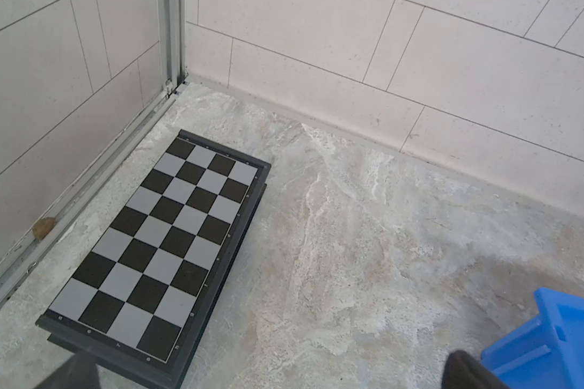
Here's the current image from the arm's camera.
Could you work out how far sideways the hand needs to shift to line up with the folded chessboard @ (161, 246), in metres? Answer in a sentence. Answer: The lateral move that lines the hand up with the folded chessboard @ (161, 246) is 0.108 m to the left.
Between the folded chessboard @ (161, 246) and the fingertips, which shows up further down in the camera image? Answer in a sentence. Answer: In the camera image, the fingertips appear further down.
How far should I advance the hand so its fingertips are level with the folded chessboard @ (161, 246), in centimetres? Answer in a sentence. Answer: The forward distance from the fingertips along the gripper's pointing direction to the folded chessboard @ (161, 246) is 20.4 cm.
